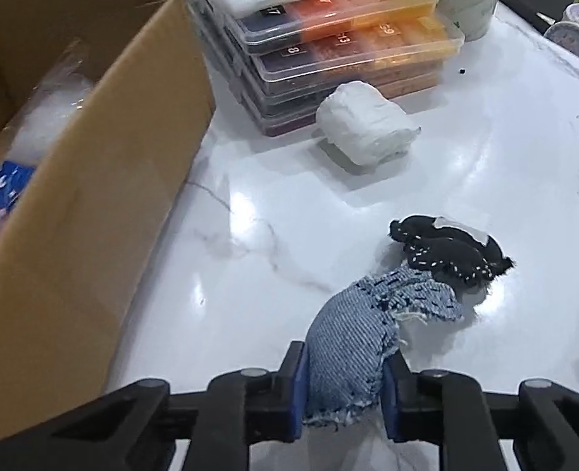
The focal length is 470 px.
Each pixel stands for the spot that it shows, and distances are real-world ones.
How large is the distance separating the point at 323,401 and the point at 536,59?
0.322 metres

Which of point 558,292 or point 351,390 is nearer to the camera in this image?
point 351,390

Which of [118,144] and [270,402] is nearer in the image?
[270,402]

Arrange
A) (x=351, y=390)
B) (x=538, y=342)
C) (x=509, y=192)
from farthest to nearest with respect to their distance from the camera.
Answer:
1. (x=509, y=192)
2. (x=538, y=342)
3. (x=351, y=390)

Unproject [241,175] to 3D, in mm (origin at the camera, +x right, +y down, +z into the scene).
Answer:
(-26, -32, 254)

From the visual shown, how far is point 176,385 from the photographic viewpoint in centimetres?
19.1

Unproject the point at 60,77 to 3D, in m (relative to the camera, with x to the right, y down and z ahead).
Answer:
(-0.125, -0.084, 0.222)

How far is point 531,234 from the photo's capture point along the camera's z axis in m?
0.228

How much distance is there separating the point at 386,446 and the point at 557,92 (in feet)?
0.909

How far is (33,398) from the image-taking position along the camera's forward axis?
13.0 cm

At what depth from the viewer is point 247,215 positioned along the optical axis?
0.239 metres

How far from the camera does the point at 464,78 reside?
0.300m

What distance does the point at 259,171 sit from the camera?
0.837 ft

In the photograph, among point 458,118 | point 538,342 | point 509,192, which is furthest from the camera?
point 458,118

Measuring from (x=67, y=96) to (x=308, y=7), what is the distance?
14.1 centimetres

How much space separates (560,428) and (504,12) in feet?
3.176

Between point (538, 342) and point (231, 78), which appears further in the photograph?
point (231, 78)

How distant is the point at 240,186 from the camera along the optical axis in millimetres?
250

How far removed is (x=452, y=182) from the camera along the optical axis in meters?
0.249

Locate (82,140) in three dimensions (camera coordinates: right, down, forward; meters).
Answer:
(-0.069, -0.031, 0.143)

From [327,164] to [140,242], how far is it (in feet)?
0.374

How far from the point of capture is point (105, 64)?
8.96 inches

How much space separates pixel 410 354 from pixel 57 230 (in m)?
0.149
